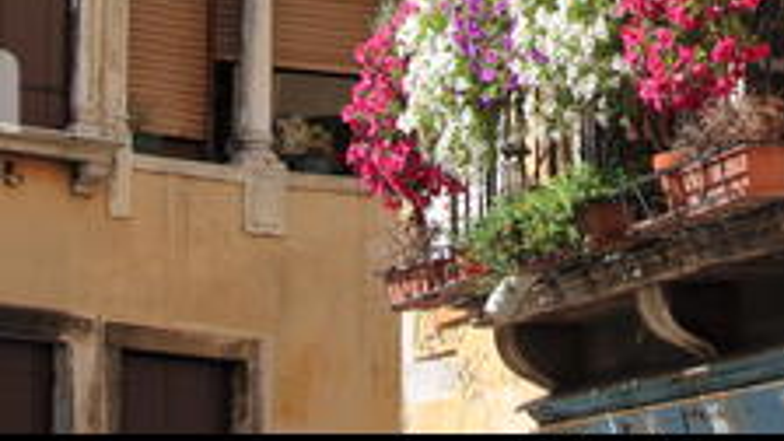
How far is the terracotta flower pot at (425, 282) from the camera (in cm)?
1237.5
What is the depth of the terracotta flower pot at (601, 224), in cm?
1112.5
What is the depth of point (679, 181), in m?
10.34
